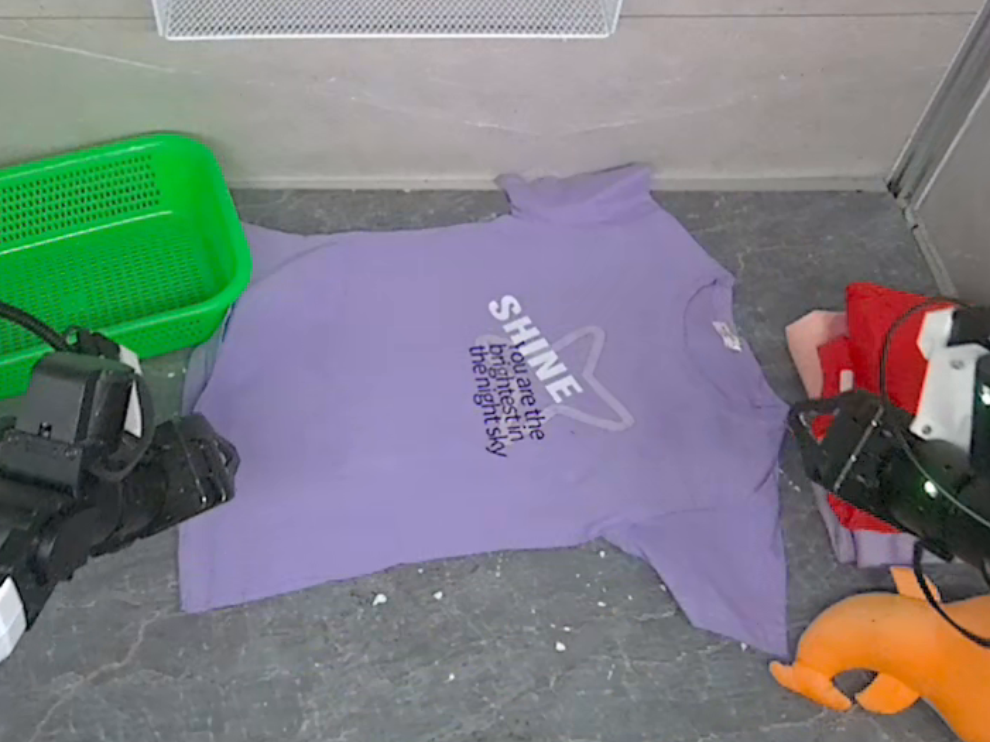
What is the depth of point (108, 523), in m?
0.65
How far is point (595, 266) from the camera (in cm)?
117.4
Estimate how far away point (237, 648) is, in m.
0.89
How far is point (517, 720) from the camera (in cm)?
84.7
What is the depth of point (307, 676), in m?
0.87
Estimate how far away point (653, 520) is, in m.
0.94
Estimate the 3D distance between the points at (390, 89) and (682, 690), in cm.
67.4
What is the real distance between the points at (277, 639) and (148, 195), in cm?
53.1
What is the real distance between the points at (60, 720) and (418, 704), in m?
0.30
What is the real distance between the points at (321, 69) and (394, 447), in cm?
42.4
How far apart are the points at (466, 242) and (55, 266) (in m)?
0.47
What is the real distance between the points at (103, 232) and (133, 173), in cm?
8.1
